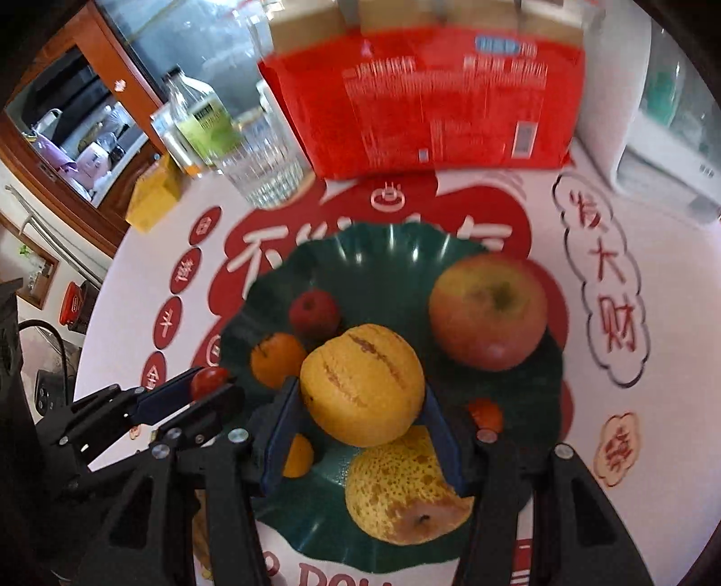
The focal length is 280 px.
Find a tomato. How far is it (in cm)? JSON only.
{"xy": [211, 377], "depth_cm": 13.5}
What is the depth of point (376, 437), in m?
0.10
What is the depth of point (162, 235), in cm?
33.9
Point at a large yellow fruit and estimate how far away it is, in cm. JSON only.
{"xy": [361, 383], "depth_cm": 9.6}
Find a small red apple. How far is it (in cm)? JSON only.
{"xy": [486, 306], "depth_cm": 12.2}
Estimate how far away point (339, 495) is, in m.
0.15
